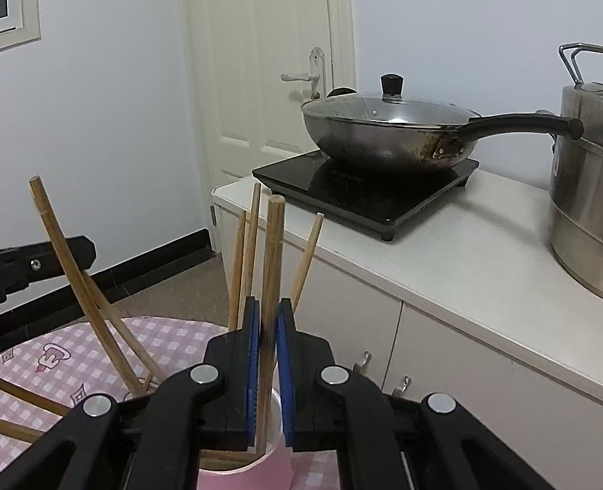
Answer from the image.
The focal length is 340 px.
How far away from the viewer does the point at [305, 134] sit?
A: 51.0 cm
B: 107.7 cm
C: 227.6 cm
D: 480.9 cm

B

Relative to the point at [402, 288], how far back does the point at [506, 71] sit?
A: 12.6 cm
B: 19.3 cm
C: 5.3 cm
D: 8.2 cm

B

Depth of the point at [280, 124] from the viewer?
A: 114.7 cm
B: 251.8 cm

A

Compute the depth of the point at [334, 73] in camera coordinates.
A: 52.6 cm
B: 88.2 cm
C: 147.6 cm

B

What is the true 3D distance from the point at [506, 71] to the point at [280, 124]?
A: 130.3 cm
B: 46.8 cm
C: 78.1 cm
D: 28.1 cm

C

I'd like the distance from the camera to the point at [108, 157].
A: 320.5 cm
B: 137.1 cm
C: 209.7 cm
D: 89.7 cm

B

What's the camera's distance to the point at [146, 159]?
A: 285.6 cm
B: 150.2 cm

B

